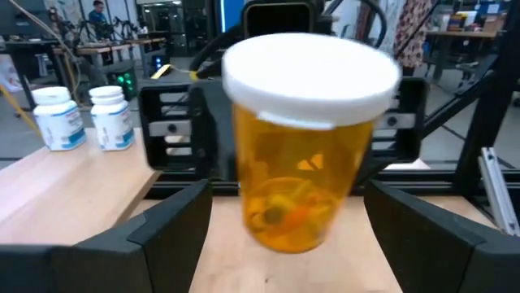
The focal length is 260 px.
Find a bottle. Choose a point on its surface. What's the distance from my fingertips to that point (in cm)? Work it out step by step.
Where the fingertips would meet: at (286, 195), depth ≈ 11.0 cm
Bottle: at (57, 111), depth ≈ 35.4 cm
Forward = object depth - fingertip depth = 35.4 - 11.0 = 24.4 cm
Right of the fingertips ≈ -28.9 cm
Down from the fingertips ≈ -7.1 cm
Distance = sqrt(forward^2 + right^2 + down^2) = sqrt(24.4^2 + (-28.9)^2 + (-7.1)^2) = 38.5 cm
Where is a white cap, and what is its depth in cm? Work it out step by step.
Location: (318, 80)
Edge pixels: (223, 76), (397, 85)
Size in the image = sqrt((397 - 223)^2 + (85 - 76)^2) = 174 px
Real size ≈ 4.2 cm
Depth = focal length * real size / size in the image = 260 * 4.2 / 174 = 6.3 cm
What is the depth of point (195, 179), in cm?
54.3
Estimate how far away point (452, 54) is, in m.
4.231
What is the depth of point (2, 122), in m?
3.362
